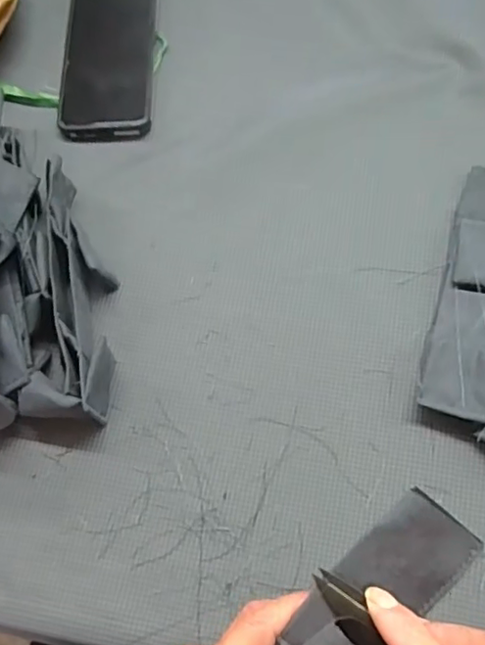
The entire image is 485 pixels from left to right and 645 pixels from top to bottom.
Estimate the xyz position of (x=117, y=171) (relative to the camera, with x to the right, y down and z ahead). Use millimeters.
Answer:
(-103, -122, 475)

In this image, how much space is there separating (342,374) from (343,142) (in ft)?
0.652

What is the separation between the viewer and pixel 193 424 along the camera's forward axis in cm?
39.4

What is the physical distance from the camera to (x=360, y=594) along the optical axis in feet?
0.740

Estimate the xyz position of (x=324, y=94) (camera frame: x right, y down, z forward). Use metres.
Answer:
(0.069, -0.193, 0.507)

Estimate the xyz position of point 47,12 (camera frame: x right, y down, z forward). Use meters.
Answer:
(-0.184, -0.291, 0.554)

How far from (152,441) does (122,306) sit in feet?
0.345

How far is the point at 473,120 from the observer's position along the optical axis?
0.481 m

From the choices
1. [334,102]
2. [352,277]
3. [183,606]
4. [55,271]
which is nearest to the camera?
[183,606]

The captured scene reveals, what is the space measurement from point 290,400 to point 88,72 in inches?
12.89

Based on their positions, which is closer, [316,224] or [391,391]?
[391,391]

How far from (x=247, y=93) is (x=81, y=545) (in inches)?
15.22

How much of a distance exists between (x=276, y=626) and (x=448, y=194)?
1.151 feet

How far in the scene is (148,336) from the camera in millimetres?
419

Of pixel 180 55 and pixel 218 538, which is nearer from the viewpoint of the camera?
pixel 218 538

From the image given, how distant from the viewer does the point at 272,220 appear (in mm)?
455

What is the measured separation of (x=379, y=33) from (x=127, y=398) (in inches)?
15.20

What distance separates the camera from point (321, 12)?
0.540 meters

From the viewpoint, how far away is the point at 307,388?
40.4 centimetres

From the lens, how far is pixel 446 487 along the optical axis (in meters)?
0.376

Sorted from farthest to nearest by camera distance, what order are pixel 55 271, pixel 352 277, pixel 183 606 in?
pixel 352 277 → pixel 55 271 → pixel 183 606

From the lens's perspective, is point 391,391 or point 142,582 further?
point 391,391

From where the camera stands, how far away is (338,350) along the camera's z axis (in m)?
0.414
